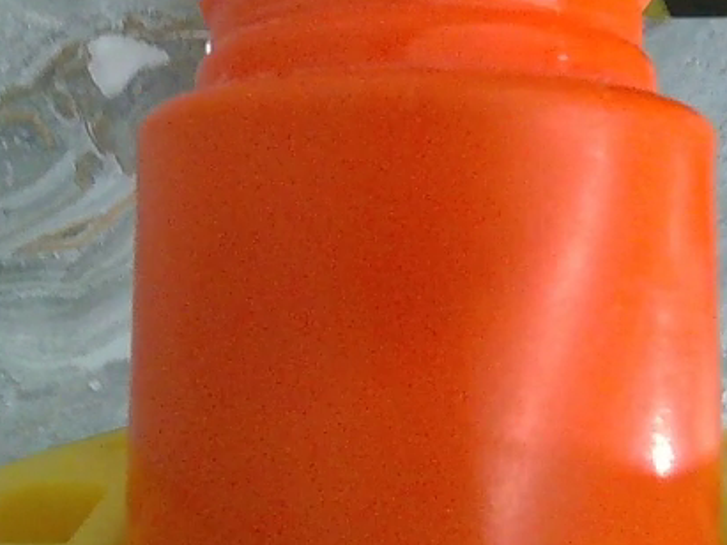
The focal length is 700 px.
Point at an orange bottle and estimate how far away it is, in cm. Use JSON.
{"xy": [427, 344], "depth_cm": 5.0}
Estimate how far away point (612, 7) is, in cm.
6.2
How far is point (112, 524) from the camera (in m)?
0.06
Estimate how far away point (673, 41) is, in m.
0.27
